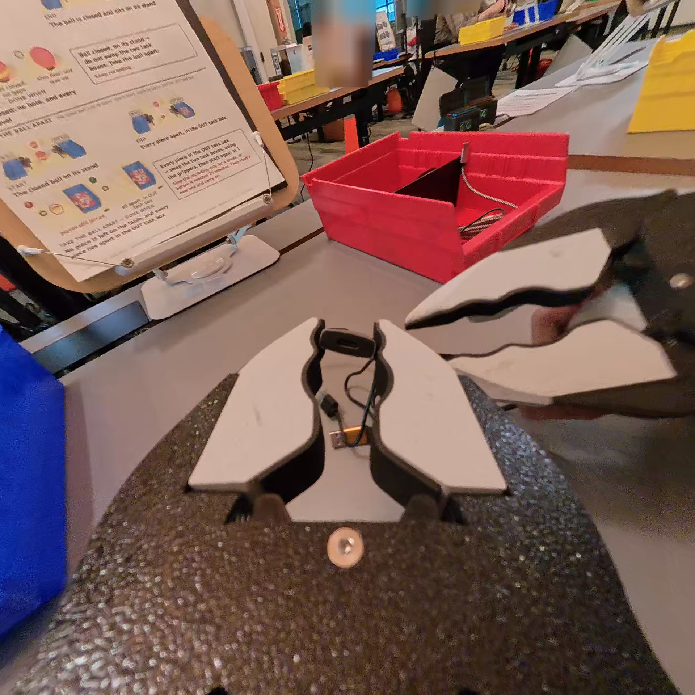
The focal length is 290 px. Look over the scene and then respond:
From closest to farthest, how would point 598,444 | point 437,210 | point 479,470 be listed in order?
point 479,470, point 598,444, point 437,210

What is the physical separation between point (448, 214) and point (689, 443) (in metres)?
0.248

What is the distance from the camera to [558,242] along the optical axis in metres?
0.133

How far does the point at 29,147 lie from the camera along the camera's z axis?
0.298 meters

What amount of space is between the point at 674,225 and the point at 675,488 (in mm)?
162

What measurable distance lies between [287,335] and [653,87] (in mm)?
758

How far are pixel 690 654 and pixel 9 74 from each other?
2.170ft

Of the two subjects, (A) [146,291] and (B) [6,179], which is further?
(A) [146,291]

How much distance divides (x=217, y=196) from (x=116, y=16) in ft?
0.663

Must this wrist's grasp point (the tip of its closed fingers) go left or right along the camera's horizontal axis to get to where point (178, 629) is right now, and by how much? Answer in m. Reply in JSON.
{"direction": "left", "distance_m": 0.023}

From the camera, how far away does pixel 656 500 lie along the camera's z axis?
17.5 centimetres

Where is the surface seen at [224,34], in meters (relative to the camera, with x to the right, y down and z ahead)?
(-0.159, -0.405, 0.377)

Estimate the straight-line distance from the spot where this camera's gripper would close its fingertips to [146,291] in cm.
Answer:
51.5

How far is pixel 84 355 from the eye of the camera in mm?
412

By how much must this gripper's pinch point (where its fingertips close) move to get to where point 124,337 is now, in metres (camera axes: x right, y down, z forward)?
(-0.328, -0.004, 0.287)

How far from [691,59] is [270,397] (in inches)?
30.49

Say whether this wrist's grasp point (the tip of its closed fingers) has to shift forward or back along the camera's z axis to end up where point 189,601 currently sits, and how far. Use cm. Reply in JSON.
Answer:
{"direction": "back", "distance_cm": 10.0}

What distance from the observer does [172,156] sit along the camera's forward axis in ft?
1.165

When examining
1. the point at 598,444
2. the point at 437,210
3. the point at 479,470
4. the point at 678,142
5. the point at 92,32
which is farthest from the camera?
the point at 678,142

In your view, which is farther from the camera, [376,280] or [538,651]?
[376,280]

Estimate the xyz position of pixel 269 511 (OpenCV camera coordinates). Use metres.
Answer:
(-0.015, 0.032, 0.057)

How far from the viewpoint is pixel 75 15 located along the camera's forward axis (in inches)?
12.24

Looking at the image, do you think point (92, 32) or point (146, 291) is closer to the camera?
point (92, 32)

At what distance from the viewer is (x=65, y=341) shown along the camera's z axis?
452mm

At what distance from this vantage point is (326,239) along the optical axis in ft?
1.689

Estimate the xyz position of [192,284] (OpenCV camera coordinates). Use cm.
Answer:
(-26.0, -10.5, 48.8)

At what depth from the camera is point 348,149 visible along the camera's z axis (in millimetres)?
3226
